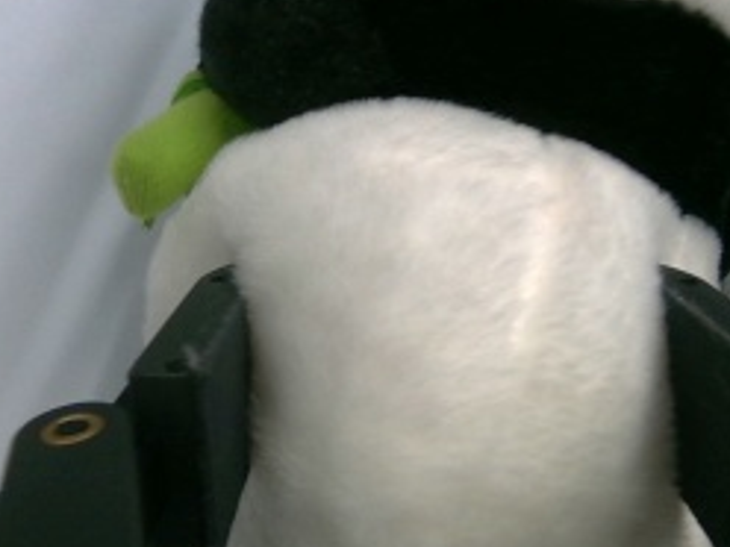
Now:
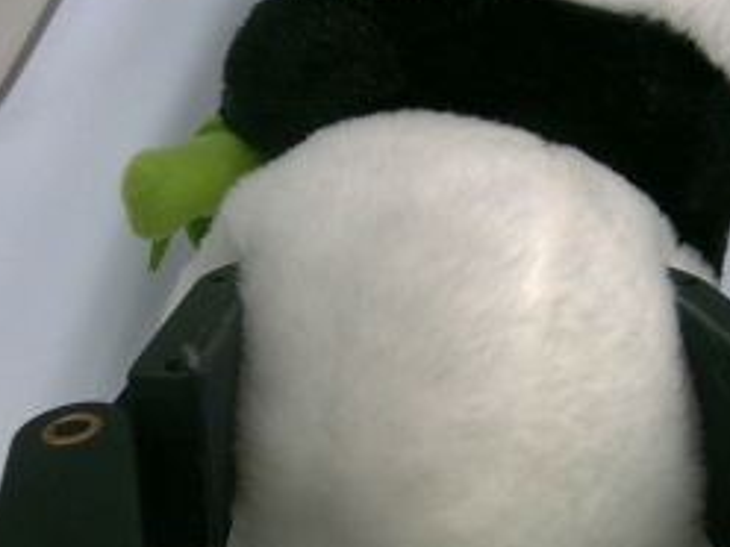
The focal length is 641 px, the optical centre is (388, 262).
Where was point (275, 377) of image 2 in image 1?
moved
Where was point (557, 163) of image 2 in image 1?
moved
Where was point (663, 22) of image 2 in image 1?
moved
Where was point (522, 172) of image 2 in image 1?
moved
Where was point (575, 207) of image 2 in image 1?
moved
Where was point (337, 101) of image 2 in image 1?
moved
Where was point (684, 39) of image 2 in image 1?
moved
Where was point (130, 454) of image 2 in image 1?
on the gripper
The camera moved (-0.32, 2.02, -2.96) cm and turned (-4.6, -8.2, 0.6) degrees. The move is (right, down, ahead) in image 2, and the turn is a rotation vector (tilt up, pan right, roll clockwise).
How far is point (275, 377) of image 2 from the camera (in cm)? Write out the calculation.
In image 1: it moved, so can't triangulate
Depth by eye ~ 8.2 cm
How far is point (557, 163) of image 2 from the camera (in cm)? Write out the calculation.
In image 1: it moved, so can't triangulate
Depth by eye ~ 8.7 cm
